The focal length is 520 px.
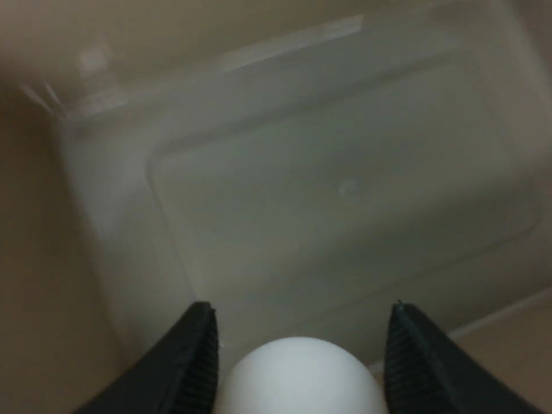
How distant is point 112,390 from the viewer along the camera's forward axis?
8.0 centimetres

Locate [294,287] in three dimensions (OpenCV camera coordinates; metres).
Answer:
(0.009, 0.037, 0.239)

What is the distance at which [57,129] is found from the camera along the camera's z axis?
0.766 feet

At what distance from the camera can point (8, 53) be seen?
19.3 cm

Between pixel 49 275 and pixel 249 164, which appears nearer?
pixel 49 275

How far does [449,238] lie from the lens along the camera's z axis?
0.251 meters

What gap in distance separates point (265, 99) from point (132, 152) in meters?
0.067

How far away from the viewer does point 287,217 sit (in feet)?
0.799

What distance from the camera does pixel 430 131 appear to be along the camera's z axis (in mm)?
259

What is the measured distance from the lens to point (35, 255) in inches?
7.27

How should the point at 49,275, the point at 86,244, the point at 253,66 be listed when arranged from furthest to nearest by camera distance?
the point at 253,66 → the point at 86,244 → the point at 49,275

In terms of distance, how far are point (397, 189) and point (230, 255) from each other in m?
0.087

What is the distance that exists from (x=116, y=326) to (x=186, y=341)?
0.141m

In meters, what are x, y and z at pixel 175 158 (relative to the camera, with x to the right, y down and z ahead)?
(-0.046, -0.022, 0.241)

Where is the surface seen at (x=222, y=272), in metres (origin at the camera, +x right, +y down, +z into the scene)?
(-0.024, 0.030, 0.236)

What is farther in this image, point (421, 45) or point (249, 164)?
point (421, 45)

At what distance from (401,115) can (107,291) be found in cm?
16.1

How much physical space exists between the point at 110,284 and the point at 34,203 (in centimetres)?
5.0

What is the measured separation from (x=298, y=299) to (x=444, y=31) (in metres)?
0.157

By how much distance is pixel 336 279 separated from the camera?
242mm

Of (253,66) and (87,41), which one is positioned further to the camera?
(253,66)

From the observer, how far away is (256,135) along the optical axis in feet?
0.811

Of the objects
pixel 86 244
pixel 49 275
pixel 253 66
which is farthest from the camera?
pixel 253 66
